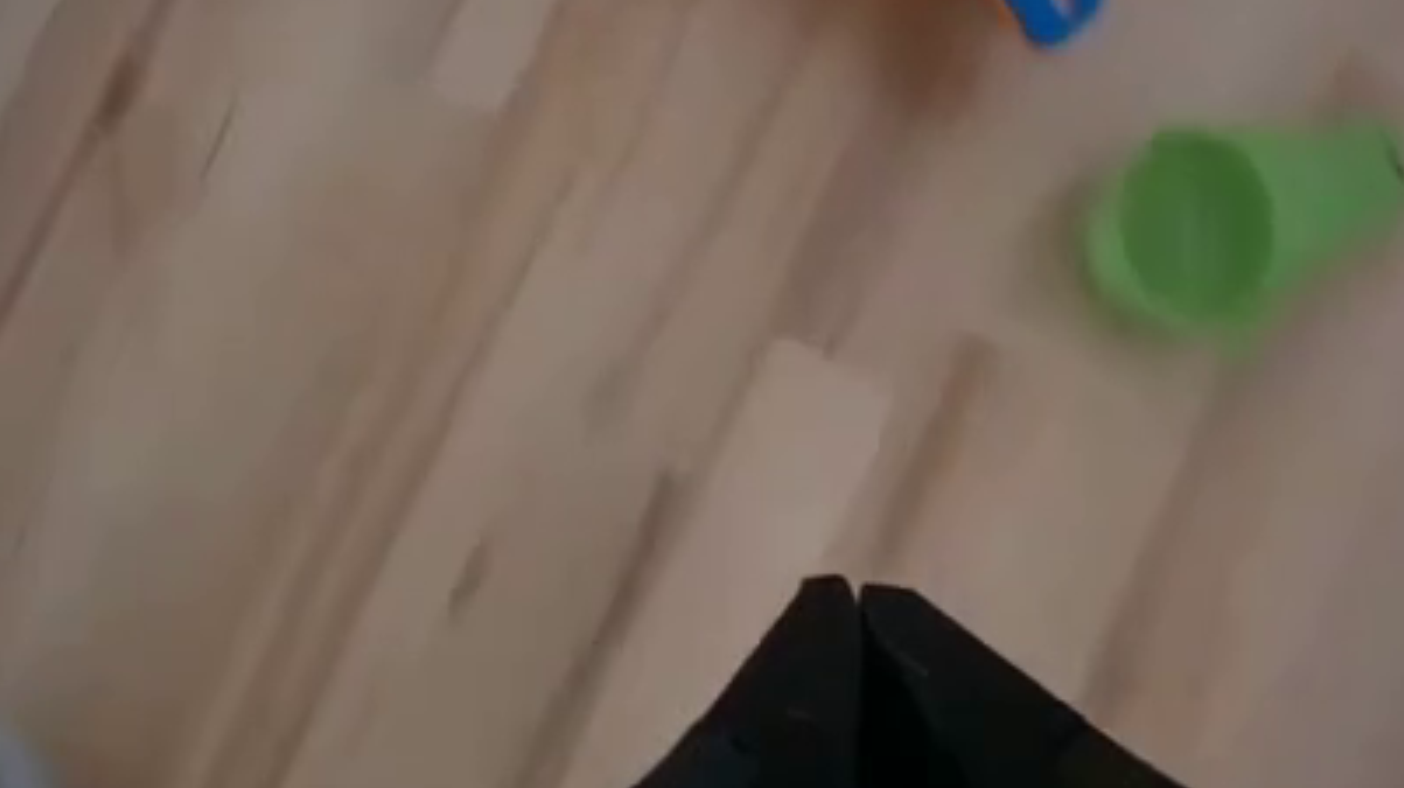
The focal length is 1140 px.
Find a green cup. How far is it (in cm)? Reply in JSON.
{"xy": [1237, 208], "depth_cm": 34.0}
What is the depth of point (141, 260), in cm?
29.7
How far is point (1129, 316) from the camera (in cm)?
35.3
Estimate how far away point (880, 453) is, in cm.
33.7
